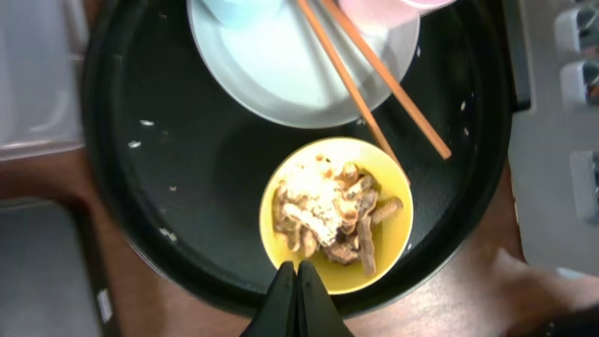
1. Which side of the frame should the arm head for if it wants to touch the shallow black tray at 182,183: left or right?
left
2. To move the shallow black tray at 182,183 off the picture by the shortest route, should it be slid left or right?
left
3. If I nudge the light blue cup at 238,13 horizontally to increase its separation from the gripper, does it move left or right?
left
